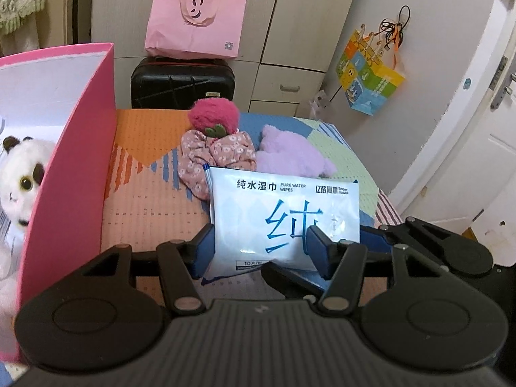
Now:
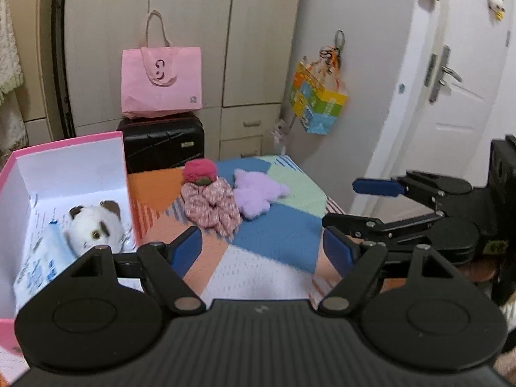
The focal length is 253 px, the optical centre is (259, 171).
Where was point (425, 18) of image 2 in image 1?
[503, 14]
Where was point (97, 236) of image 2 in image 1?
[27, 185]
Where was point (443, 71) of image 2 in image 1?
[511, 78]
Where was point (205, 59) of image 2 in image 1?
[250, 7]
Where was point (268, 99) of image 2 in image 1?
[312, 65]
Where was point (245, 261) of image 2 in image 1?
hidden
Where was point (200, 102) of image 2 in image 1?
[236, 51]
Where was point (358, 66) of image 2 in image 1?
[422, 47]
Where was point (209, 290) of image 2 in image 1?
hidden
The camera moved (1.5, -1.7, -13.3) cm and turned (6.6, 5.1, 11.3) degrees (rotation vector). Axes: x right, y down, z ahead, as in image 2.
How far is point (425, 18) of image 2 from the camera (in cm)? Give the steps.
In image 1: (503, 14)
Lens distortion: too large to triangulate
Depth by eye ≈ 56.4 cm
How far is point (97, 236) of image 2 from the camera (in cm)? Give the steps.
In image 1: (27, 185)
Lens distortion: too large to triangulate
Depth by eye ≈ 23.6 cm
